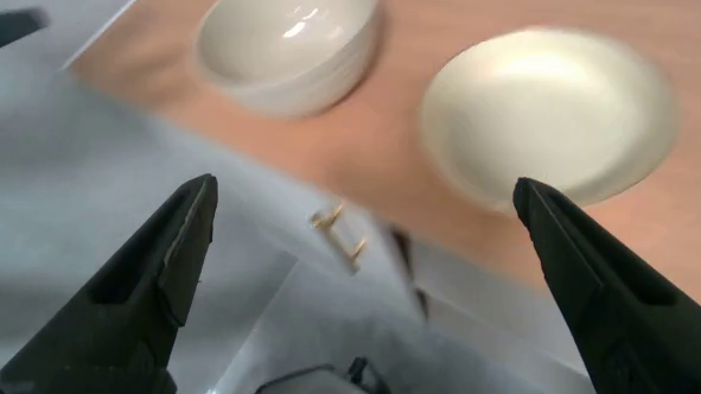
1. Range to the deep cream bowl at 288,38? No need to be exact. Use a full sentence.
The depth of the deep cream bowl at 288,38 is 0.38 m.
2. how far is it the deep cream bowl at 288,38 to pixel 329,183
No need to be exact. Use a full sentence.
A string stretched from the deep cream bowl at 288,38 to pixel 329,183 would measure 0.17 m.
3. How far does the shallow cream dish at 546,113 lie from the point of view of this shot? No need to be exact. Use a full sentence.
The estimated depth of the shallow cream dish at 546,113 from the camera is 0.27 m.
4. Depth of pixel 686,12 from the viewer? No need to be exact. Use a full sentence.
Relative to the camera, pixel 686,12 sits at a depth of 0.27 m.
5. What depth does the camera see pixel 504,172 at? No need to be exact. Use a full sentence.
The distance between the camera and pixel 504,172 comes out to 0.26 m.
